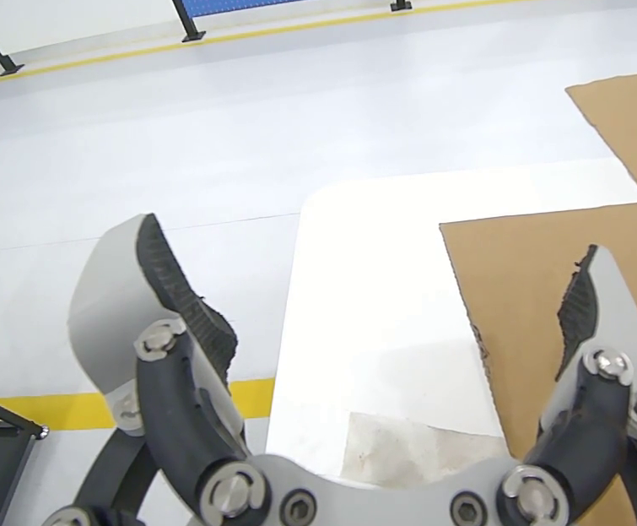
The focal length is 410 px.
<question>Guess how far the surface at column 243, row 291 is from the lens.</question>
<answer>126.5 centimetres.</answer>
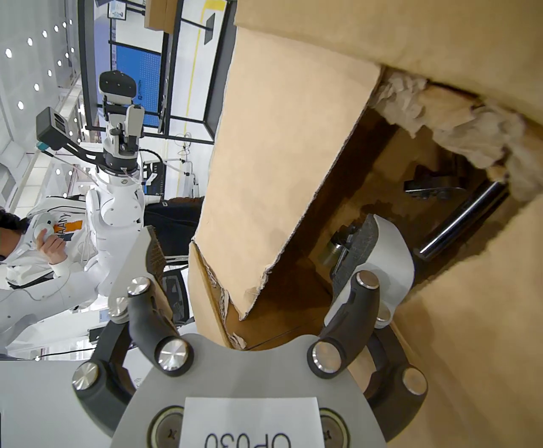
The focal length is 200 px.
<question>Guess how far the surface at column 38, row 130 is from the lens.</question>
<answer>27.3 centimetres.</answer>
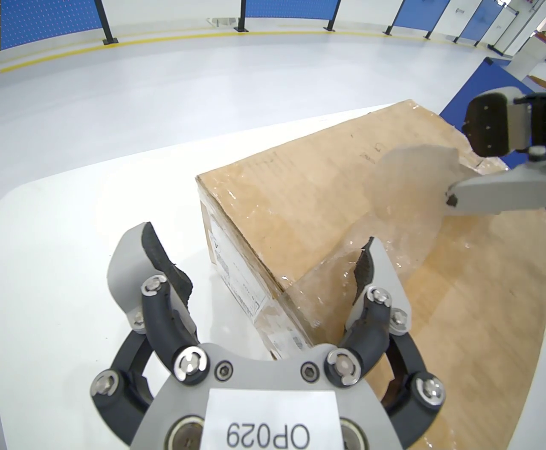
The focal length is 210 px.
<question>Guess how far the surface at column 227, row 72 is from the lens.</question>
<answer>177.6 centimetres.</answer>
